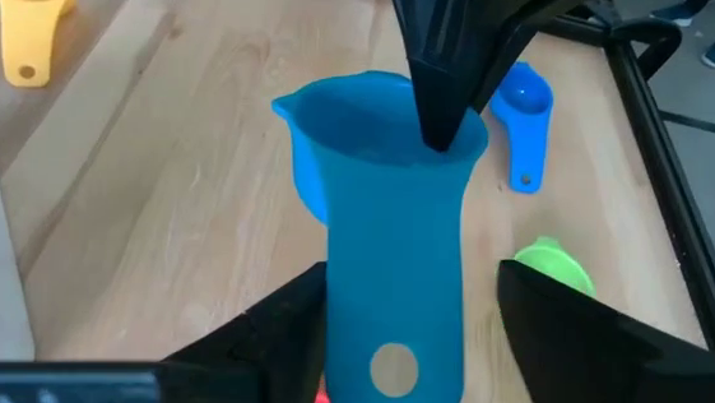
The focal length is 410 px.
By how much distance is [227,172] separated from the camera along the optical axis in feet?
1.05

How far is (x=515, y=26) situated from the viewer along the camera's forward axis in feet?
0.49

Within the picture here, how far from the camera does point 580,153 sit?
0.40 m

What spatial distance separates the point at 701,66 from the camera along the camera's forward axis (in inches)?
83.15

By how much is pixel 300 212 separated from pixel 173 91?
0.510ft

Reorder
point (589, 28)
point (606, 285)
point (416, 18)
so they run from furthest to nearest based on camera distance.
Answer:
point (589, 28)
point (606, 285)
point (416, 18)

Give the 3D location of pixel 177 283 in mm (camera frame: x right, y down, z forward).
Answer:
(-115, 53, 268)

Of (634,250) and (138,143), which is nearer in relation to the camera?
(138,143)

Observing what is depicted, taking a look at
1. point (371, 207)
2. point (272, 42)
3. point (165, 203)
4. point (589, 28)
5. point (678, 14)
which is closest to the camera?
point (371, 207)

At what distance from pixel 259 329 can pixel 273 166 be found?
271 mm

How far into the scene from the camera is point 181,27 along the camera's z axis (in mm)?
397

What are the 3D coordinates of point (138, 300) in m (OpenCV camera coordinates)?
(-0.135, 0.061, 0.258)

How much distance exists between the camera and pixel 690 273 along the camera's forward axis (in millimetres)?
336

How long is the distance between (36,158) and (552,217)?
15.82 inches

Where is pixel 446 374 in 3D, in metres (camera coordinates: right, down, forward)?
(0.019, 0.038, 0.088)

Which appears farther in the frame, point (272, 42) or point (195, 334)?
point (272, 42)

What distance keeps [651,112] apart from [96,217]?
0.53 m

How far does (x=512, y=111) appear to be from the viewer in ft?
1.22

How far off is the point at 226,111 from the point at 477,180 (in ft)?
0.73

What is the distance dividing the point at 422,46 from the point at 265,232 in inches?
7.51

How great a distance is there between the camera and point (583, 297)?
79 millimetres

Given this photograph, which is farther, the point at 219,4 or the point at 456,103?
the point at 219,4

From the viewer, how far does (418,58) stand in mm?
151
